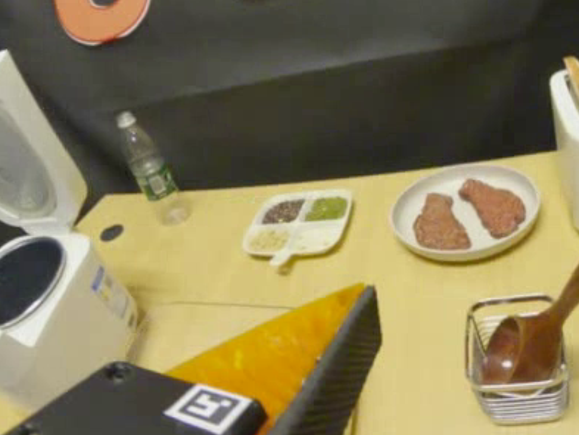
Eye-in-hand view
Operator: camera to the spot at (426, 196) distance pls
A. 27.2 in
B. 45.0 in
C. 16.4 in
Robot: A. 27.2 in
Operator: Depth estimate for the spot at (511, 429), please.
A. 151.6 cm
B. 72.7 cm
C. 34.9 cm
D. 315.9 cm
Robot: C. 34.9 cm
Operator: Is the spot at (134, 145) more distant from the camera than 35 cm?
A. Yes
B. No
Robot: A. Yes
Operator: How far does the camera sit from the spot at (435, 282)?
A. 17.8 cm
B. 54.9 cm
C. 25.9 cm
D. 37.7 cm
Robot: B. 54.9 cm
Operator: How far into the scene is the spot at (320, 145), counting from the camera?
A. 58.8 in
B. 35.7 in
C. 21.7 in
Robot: B. 35.7 in
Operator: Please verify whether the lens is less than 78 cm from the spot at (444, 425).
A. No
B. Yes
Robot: B. Yes
